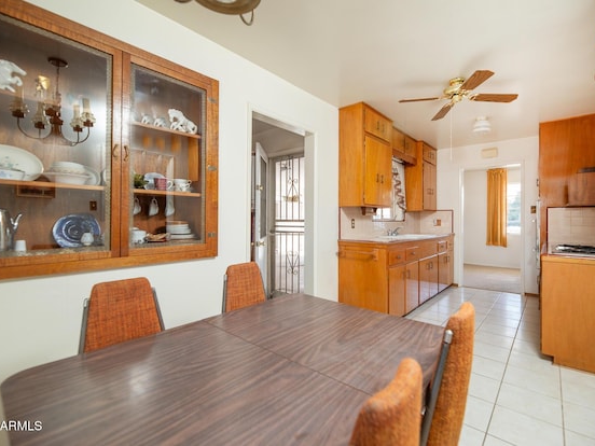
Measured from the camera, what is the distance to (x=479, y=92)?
2.72 meters

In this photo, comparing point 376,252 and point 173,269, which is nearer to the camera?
point 173,269

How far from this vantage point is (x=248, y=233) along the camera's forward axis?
229 cm

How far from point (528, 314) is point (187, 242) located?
412cm

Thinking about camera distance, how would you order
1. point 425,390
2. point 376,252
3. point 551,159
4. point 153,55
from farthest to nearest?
1. point 551,159
2. point 376,252
3. point 153,55
4. point 425,390

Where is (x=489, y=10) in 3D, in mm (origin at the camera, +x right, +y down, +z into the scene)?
(1191, -1312, 1619)

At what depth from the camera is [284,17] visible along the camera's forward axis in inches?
69.9

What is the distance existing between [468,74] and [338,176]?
1.56 m

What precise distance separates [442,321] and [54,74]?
3.81 metres

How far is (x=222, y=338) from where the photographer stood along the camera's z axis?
1.11 metres

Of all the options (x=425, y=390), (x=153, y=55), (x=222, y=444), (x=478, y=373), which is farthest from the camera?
(x=478, y=373)

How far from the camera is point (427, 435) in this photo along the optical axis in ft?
2.25

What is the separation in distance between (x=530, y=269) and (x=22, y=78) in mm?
5825

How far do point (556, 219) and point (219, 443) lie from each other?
4.73 m

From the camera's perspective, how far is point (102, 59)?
1.57 metres

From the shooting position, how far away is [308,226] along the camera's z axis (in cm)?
296

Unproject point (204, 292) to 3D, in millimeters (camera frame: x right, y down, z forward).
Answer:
(-665, 503, 2010)

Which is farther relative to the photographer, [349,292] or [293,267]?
[293,267]

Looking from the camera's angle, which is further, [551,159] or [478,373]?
[551,159]

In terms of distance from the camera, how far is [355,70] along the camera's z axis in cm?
238

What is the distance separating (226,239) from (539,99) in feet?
11.7

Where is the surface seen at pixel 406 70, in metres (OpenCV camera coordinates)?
(0.96, -1.33, 2.33)

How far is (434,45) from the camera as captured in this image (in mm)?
1974
